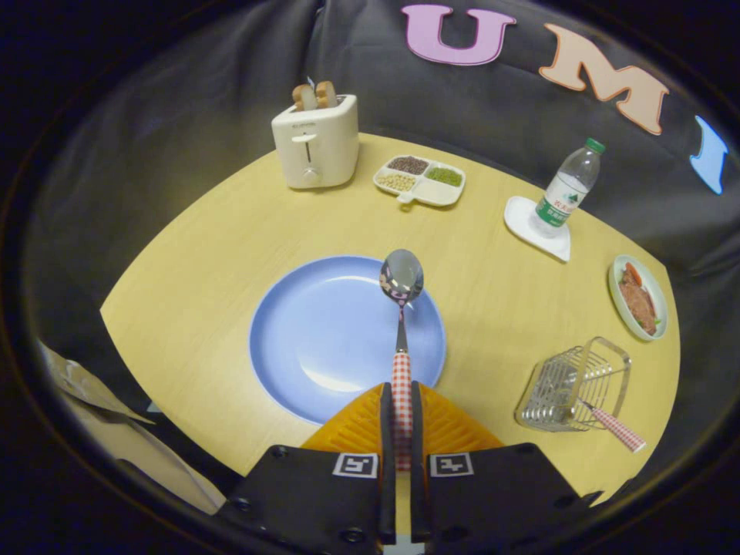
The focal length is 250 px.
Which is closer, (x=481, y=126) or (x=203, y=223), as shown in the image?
(x=203, y=223)

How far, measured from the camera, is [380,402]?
11.3 centimetres

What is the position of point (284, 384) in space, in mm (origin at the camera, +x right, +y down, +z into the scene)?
(-95, 127, 236)

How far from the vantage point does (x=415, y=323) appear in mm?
277

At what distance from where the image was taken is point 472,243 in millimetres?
362

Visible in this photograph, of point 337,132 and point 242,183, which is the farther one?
point 242,183

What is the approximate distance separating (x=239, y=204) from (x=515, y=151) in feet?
2.195

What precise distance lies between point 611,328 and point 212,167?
1.022 m

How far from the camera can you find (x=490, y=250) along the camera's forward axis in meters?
0.354

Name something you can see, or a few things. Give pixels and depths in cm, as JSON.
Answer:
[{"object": "counter", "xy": [214, 254], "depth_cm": 36.1}, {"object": "spoon", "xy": [402, 297], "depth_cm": 20.1}, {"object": "blue plate", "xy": [322, 338], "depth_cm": 27.3}]

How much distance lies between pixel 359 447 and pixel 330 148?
0.424 meters

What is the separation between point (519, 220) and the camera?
0.395 metres

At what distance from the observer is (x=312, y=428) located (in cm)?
22.4

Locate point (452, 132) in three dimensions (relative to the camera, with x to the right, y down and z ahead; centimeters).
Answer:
(20.9, -46.4, 56.2)

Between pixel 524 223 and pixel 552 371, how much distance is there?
0.316 metres

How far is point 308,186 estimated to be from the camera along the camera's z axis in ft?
1.401

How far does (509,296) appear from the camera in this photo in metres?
0.306

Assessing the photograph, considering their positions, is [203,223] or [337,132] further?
[203,223]
